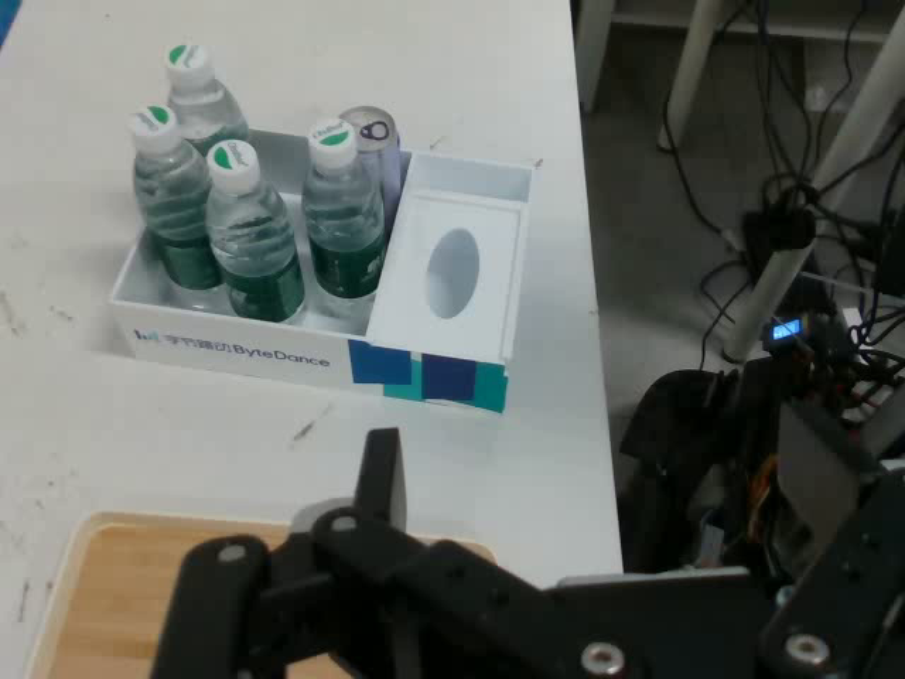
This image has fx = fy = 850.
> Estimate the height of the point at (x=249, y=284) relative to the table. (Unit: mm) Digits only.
88
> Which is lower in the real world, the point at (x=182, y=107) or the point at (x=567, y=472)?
point at (x=567, y=472)
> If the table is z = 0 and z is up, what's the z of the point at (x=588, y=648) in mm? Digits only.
507
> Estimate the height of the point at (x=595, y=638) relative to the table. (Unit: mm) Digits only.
506
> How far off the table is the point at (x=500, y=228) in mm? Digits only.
76
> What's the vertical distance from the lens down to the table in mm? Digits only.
604
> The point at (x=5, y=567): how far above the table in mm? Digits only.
0
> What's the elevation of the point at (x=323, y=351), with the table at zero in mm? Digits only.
55
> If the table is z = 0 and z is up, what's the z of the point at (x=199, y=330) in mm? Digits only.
60
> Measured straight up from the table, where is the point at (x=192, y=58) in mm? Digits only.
194
